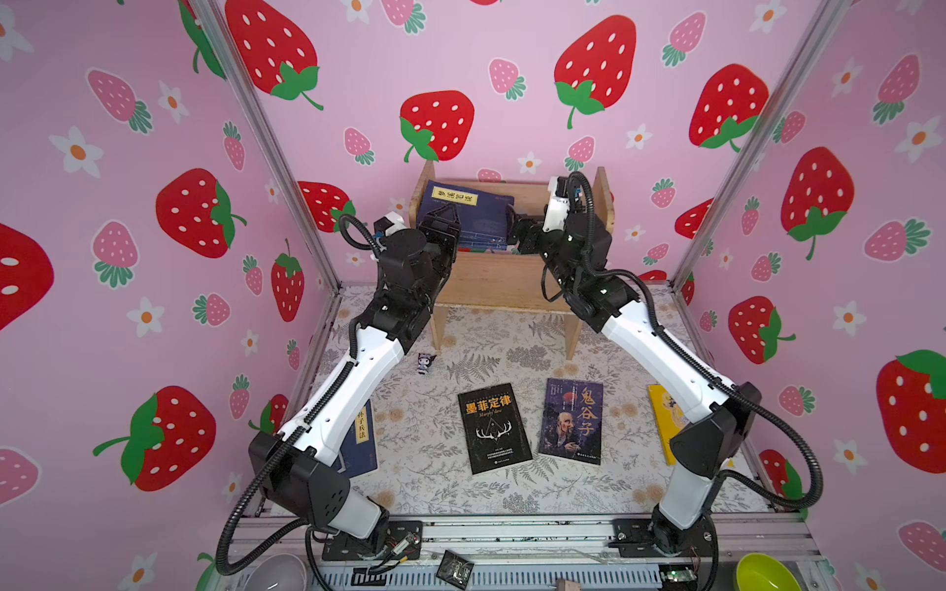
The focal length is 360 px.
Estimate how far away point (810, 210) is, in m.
0.761
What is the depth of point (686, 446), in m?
0.500
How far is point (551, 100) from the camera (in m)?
0.845
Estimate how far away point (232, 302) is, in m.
0.765
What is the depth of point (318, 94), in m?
0.830
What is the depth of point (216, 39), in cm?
71.9
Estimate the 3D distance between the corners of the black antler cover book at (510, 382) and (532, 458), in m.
0.201
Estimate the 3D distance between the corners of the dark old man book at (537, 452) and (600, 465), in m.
0.149
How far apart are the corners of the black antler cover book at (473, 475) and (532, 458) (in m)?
0.144
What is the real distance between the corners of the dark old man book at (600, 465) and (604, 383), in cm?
20.5
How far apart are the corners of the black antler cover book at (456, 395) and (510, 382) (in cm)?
14.5
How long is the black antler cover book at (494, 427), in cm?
20.4
